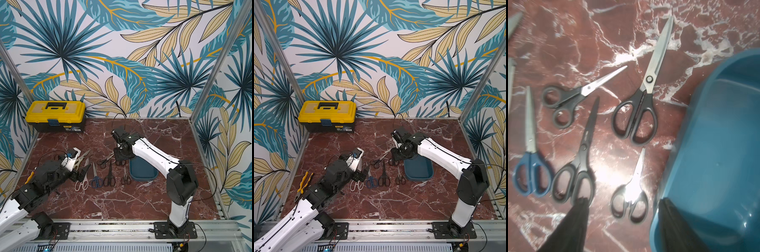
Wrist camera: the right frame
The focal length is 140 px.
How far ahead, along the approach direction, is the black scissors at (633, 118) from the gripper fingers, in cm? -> About 13 cm.
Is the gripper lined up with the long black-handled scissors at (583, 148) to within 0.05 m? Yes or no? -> no
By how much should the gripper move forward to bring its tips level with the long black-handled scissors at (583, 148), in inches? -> The long black-handled scissors at (583, 148) is 5 in ahead.
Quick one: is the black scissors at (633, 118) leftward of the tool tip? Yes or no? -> no
